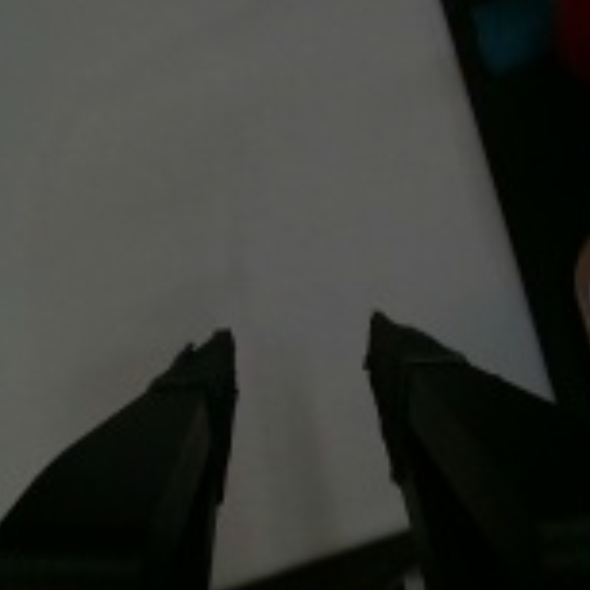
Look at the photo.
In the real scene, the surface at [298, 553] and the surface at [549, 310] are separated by 12.0 cm, point to point.
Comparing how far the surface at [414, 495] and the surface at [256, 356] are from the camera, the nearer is the surface at [414, 495].
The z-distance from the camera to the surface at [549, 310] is 23.4 cm.
